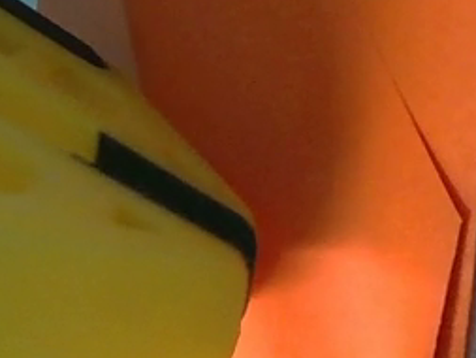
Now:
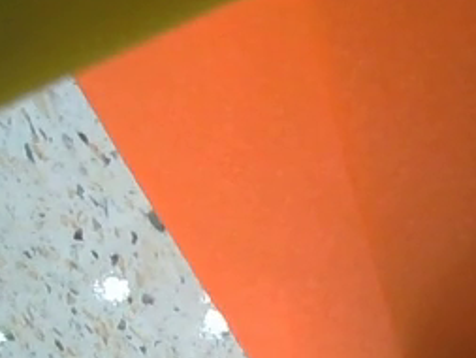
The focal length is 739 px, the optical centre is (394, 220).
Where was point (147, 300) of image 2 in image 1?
out of view
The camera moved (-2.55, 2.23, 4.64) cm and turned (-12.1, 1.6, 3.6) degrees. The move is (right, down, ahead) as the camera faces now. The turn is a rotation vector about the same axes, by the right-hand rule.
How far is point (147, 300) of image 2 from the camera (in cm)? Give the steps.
In image 1: out of view, so can't triangulate
Estimated depth ≈ 11.5 cm
